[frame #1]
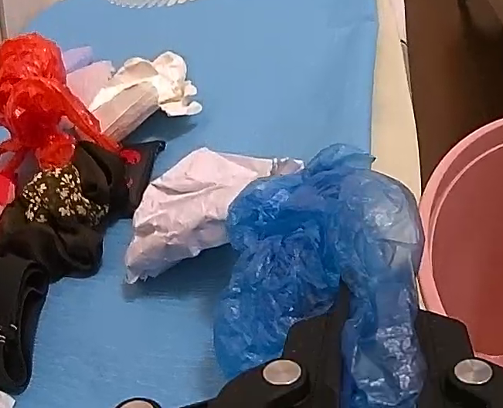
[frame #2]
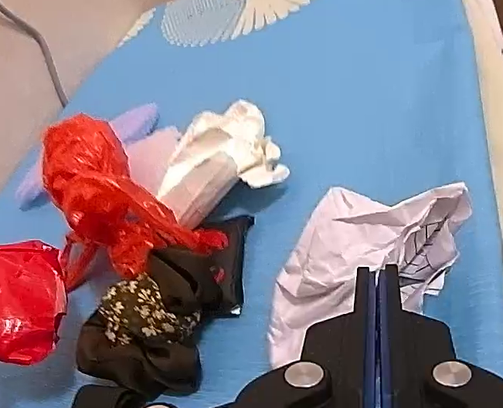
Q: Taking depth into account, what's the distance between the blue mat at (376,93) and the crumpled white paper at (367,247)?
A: approx. 18.8 centimeters
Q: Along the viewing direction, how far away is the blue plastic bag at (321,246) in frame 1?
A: approx. 12.8 centimeters
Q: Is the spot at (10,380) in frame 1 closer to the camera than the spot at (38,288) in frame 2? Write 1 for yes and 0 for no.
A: 1
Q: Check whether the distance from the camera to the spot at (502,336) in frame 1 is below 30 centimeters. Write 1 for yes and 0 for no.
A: 0
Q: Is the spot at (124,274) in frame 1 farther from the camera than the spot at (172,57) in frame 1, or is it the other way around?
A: the spot at (172,57) in frame 1
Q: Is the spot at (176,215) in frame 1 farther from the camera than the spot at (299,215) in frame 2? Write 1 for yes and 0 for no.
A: 0
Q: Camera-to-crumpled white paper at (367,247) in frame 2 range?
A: approx. 14.7 centimeters
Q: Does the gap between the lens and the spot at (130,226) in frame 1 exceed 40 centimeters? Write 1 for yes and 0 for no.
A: 0
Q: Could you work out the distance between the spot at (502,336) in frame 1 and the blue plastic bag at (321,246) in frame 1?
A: approx. 38.4 centimeters
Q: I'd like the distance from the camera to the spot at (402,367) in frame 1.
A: approx. 8.4 centimeters
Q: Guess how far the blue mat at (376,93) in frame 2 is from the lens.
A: approx. 30.6 centimeters
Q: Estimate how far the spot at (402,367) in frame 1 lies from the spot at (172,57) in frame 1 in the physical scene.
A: approx. 33.5 centimeters
